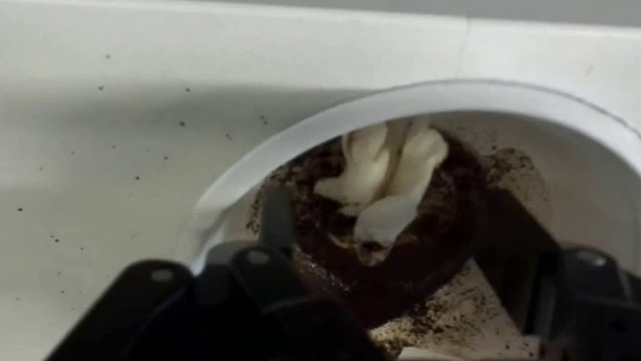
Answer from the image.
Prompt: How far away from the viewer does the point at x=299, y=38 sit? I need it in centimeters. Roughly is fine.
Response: approx. 19 centimeters

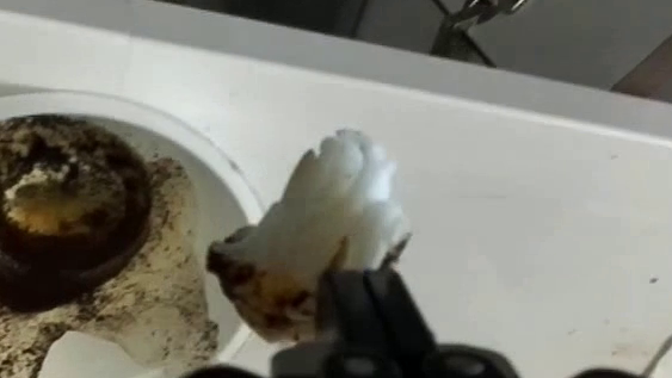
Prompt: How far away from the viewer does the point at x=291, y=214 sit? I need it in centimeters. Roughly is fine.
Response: approx. 20 centimeters

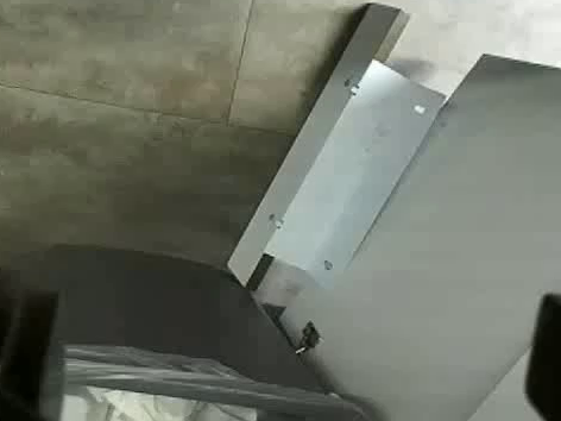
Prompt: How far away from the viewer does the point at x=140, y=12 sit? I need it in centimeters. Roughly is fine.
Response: approx. 123 centimeters

